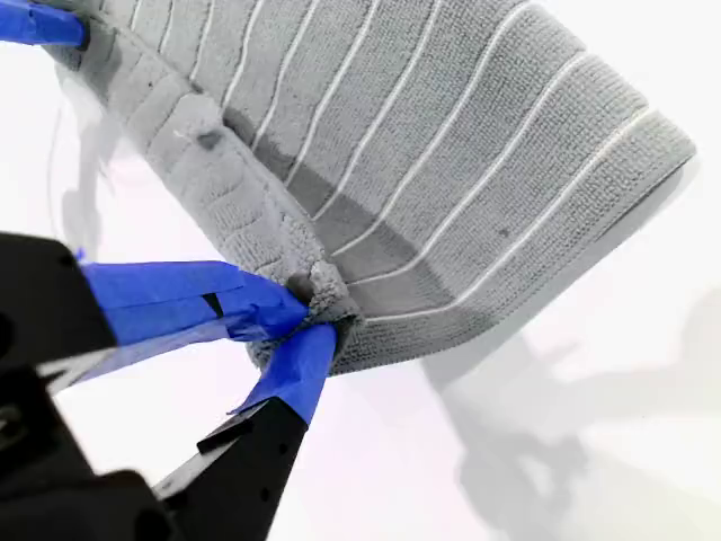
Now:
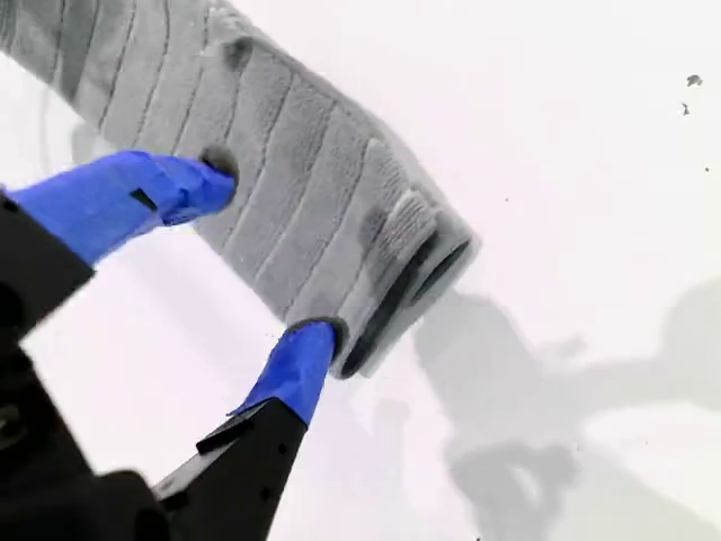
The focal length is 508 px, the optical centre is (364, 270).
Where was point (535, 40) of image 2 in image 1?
out of view
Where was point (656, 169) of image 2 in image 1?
out of view
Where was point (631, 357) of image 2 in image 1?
out of view
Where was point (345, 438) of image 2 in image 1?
[486, 429]
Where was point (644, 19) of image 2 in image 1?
out of view
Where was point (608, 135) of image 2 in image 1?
out of view
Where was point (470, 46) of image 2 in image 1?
out of view
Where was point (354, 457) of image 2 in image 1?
[497, 451]
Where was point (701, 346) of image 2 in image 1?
out of view
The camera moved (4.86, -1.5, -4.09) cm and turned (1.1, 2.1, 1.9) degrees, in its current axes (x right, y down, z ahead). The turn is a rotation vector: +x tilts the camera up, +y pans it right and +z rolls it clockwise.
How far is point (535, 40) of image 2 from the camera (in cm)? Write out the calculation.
Match in image 1: out of view, so can't triangulate
Depth ≈ 17.4 cm
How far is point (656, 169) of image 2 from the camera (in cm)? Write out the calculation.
Match in image 1: out of view, so can't triangulate
Depth ≈ 16.8 cm
